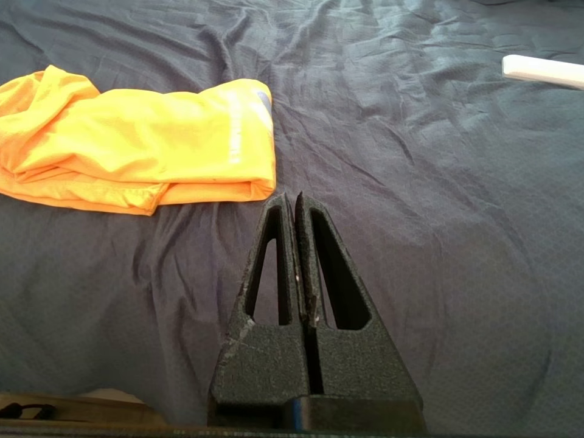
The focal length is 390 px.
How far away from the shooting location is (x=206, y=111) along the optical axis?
39.3cm

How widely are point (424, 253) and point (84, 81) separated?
41.1 cm

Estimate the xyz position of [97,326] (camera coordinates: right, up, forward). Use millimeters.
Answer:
(-176, -97, 338)

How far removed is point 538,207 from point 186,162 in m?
0.332

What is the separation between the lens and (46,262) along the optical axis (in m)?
0.342

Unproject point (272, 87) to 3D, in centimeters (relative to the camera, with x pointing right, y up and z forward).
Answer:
(-2.7, 17.6, 52.3)

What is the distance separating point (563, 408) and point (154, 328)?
324 mm

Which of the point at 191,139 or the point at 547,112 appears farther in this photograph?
the point at 547,112

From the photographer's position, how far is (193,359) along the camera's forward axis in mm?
336

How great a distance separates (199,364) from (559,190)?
14.88 inches

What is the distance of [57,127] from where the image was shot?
14.55 inches

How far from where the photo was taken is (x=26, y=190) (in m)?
0.353

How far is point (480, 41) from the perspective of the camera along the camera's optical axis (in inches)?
26.85

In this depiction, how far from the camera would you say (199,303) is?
33.5 centimetres

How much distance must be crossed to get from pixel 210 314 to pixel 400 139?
0.927 feet

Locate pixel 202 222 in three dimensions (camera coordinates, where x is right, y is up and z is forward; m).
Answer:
(-0.083, -0.003, 0.354)

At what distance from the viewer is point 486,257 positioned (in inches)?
13.64

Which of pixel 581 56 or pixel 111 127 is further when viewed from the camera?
pixel 581 56

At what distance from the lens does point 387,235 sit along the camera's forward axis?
0.353m

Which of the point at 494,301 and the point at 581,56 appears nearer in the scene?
the point at 494,301

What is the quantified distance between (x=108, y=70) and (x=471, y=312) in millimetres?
541
